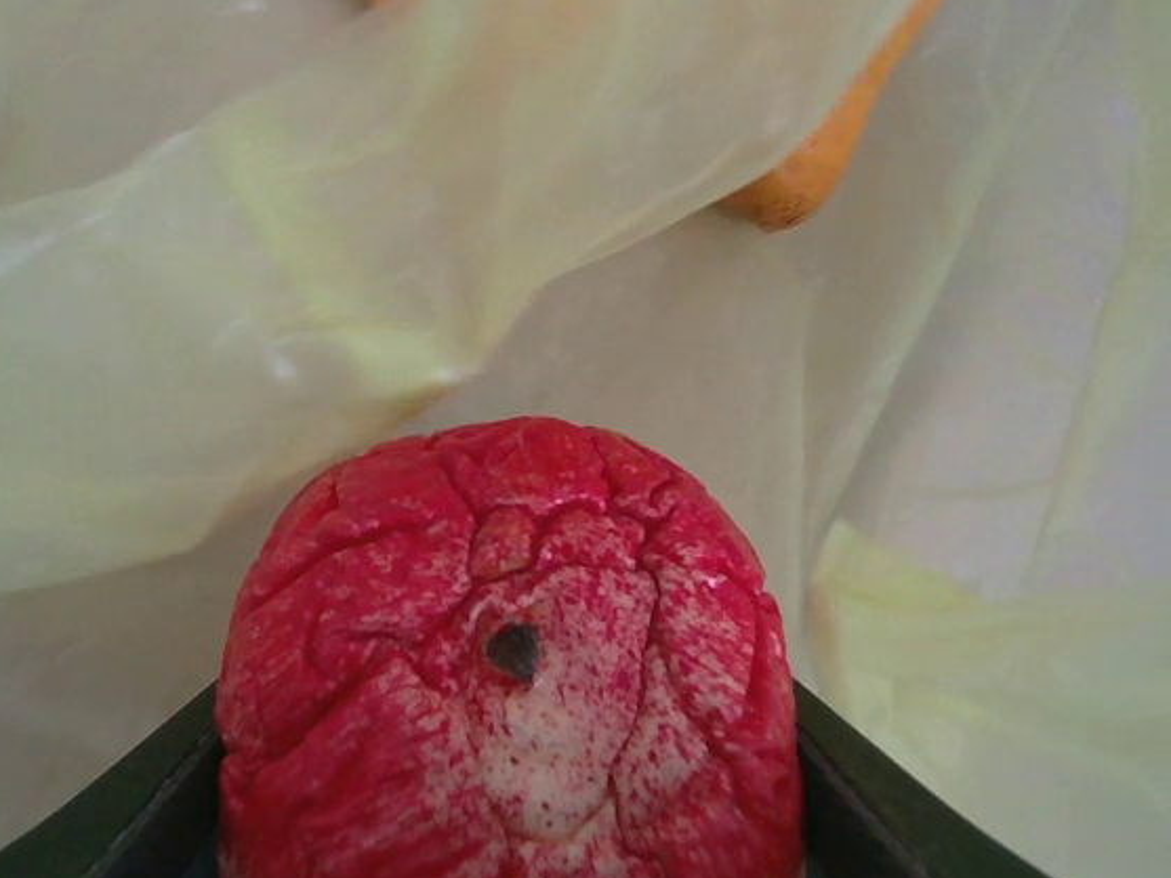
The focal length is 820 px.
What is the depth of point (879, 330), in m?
0.210
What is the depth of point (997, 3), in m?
0.265
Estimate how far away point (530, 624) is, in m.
0.074
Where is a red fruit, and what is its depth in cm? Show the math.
Location: (505, 687)
Edge pixels: (223, 671), (787, 671)
Apparent size = 787 - 223 = 564 px
Physical size ≈ 5.3 cm
Depth = focal length × physical size / apparent size = 820 × 5.3 / 564 = 7.7 cm
